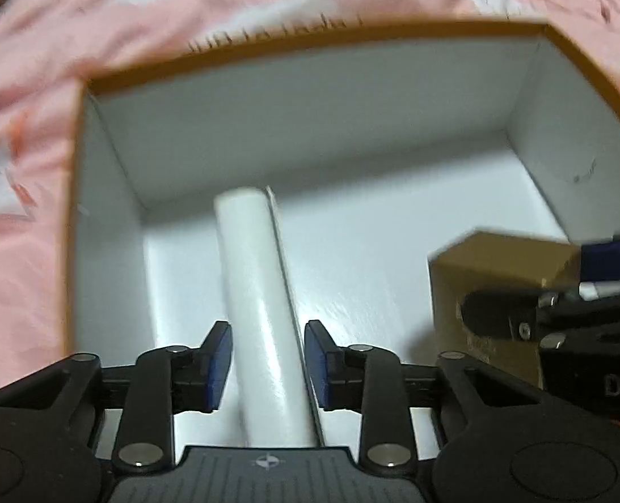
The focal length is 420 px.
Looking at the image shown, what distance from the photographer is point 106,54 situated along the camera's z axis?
1.055ft

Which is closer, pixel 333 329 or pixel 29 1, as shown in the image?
pixel 333 329

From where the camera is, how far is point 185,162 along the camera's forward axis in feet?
0.814

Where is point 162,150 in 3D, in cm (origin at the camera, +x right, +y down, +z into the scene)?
(-8.6, -6.0, 23.4)

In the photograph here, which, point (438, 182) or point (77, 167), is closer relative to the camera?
point (77, 167)

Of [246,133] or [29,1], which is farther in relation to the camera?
[29,1]

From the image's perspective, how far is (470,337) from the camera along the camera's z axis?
0.172m

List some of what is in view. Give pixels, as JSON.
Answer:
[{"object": "white box", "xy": [260, 300]}]

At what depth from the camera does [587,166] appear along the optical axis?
0.237m

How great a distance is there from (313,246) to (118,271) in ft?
0.403

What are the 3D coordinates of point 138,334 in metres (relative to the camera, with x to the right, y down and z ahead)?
(-0.084, 0.042, 0.195)

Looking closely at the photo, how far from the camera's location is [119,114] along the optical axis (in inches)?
7.93

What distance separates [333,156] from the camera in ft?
0.952

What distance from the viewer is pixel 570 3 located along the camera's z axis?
525mm

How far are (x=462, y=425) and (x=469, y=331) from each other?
105mm

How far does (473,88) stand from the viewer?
0.878 feet

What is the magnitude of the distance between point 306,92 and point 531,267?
0.157 meters

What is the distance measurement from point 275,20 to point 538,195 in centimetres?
27.0
